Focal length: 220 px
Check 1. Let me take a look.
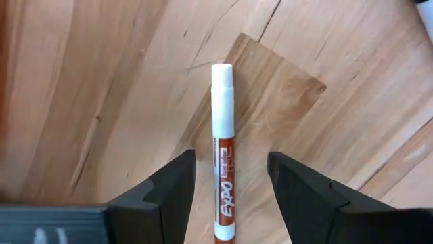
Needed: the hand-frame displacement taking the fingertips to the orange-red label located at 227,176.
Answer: left: 0.2 inches; down: 0.1 inches; back: 0.3 inches
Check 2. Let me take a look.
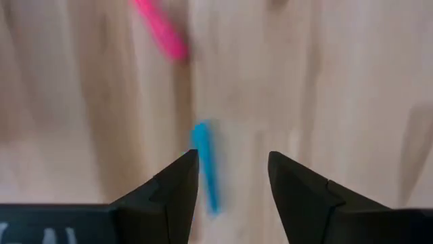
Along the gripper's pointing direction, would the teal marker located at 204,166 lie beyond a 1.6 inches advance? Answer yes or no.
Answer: yes
